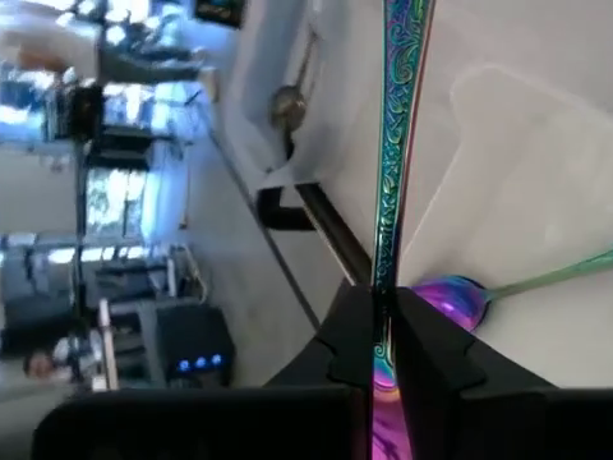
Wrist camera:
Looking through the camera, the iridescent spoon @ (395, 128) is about 7.7 centimetres away.
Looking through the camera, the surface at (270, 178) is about 42.2 centimetres away.
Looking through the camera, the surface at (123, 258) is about 423.3 centimetres away.
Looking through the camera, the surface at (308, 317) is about 213.6 centimetres away.
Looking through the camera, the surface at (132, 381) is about 313.4 centimetres away.
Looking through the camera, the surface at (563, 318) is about 23.1 centimetres away.
